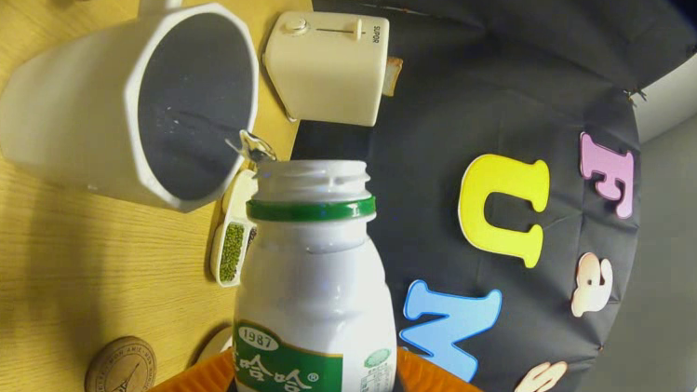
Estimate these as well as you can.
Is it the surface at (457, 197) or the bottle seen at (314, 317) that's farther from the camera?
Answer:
the surface at (457, 197)
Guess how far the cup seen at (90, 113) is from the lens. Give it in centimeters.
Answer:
6 centimeters
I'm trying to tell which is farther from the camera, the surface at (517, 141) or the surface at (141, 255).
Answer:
the surface at (517, 141)
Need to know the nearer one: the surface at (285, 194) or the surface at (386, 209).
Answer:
the surface at (285, 194)
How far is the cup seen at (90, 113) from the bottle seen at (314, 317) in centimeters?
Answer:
9 centimeters
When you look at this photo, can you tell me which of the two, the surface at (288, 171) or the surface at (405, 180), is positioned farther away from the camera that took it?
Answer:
the surface at (405, 180)
